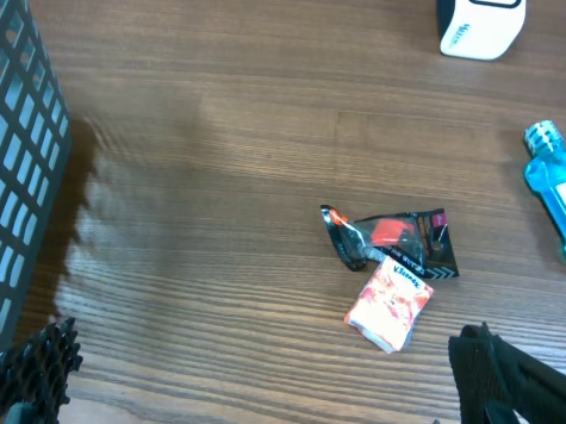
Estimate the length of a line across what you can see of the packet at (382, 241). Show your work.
Physical size ≈ 12.5 cm
Edges: (331, 239), (450, 244)
Apparent size = √((450 − 331)² + (244 − 239)²) = 119 px
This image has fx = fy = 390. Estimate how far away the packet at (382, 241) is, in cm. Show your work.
Distance from the camera = focal length × physical size / apparent size = 390 × 12.5 / 119 = 41.0 cm
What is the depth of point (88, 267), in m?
0.372
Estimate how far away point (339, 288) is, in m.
0.382
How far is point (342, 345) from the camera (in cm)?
36.2
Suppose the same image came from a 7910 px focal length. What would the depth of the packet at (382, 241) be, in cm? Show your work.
Distance from the camera = focal length × physical size / apparent size = 7910 × 12.5 / 119 = 830.9 cm
